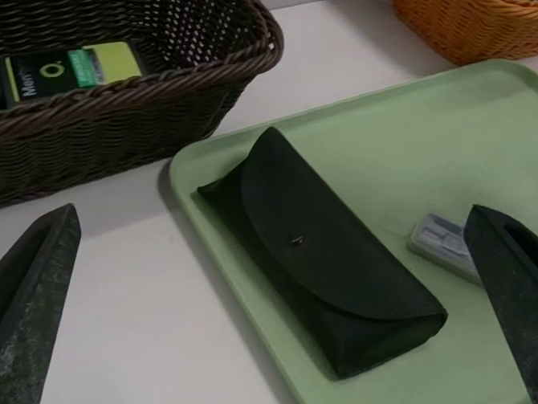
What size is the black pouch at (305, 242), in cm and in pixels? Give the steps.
Physical size ≈ 15.6 cm
Edge pixels: (239, 166), (401, 353)
Size in pixels = √((401 − 239)² + (353 − 166)²) = 247 px
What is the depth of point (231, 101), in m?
0.359
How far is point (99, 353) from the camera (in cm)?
29.6
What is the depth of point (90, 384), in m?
0.285
